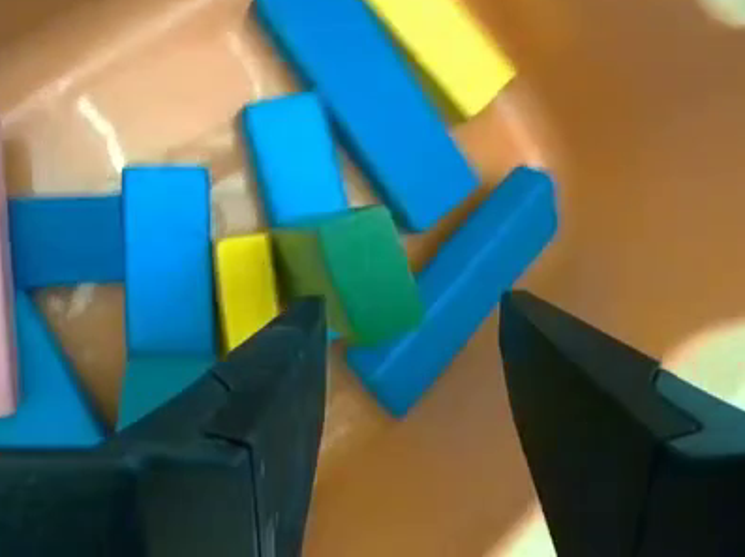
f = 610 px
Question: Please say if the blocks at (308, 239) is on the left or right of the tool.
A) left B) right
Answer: A

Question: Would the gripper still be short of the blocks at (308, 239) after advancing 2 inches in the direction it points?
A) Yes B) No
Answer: B

